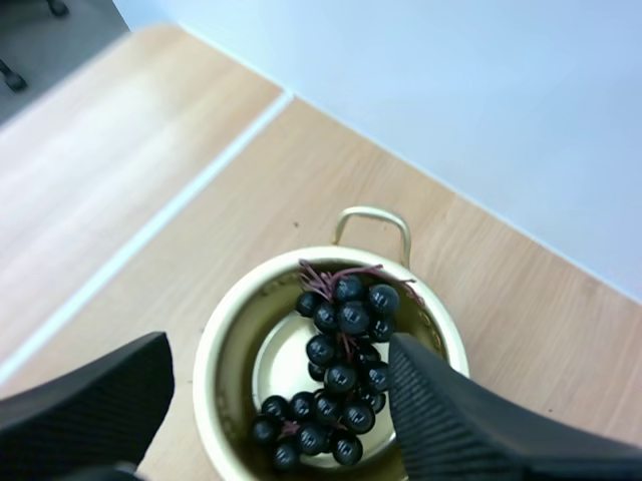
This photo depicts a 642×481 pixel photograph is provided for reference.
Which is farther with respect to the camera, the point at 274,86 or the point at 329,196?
the point at 274,86

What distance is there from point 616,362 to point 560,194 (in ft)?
0.523

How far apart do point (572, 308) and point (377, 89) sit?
26.5 cm

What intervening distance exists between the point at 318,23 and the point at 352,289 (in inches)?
8.84

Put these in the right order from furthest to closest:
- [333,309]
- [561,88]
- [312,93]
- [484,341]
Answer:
[312,93] > [484,341] > [333,309] > [561,88]

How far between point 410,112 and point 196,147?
0.262 m

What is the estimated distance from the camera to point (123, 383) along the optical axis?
91mm

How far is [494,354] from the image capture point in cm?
33.9

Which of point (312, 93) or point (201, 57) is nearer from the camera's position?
point (312, 93)

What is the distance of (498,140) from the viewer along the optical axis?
296 mm

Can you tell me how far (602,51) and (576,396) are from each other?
0.862ft

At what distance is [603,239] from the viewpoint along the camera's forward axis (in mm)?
301

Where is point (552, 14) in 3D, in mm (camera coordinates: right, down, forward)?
(122, -123, 208)

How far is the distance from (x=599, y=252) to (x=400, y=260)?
0.537 ft

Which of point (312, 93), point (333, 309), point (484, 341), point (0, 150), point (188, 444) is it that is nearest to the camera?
point (333, 309)

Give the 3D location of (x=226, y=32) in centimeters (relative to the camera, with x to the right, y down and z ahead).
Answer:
(-10.9, -23.6, 43.3)

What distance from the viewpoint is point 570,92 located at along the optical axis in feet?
0.759

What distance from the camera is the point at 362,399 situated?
0.262 metres

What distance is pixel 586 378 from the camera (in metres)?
0.326

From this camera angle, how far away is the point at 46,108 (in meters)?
0.511

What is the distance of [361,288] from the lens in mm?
292

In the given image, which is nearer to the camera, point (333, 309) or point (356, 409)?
point (356, 409)

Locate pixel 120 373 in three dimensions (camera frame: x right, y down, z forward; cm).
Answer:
(-4.7, 3.0, 8.9)
